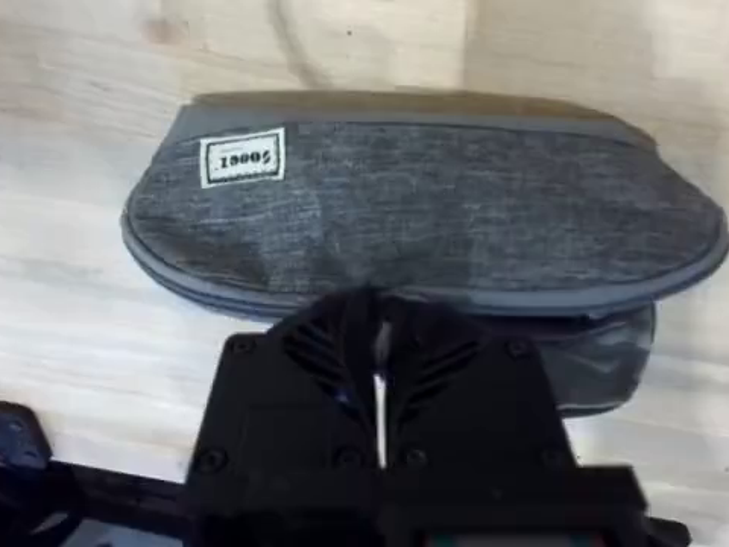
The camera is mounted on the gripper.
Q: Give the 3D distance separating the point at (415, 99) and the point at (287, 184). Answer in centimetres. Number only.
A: 7.1
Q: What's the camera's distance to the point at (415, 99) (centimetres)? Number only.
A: 24.2
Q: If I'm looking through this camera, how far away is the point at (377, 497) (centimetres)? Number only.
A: 10.0
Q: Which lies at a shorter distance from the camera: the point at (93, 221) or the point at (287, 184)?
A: point at (287, 184)
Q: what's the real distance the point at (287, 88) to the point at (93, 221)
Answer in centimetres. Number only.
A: 14.3
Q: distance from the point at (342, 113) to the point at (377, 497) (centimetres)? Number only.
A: 17.0
